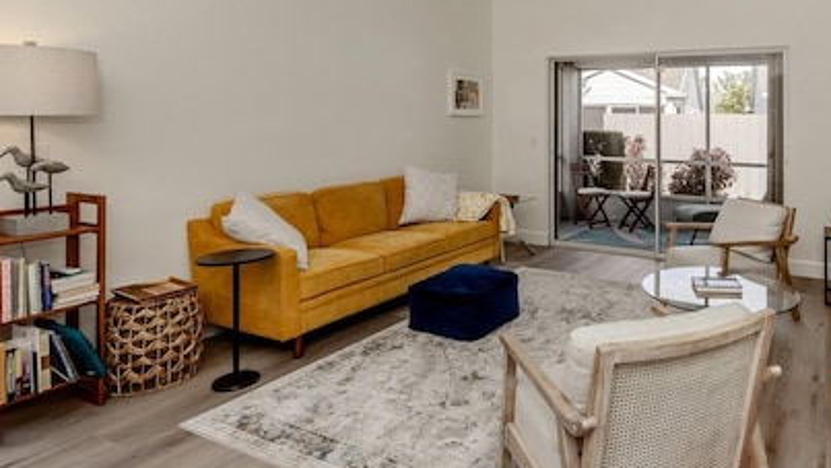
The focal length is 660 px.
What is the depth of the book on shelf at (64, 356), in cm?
315.3
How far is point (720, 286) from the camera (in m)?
3.82
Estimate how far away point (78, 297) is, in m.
3.18
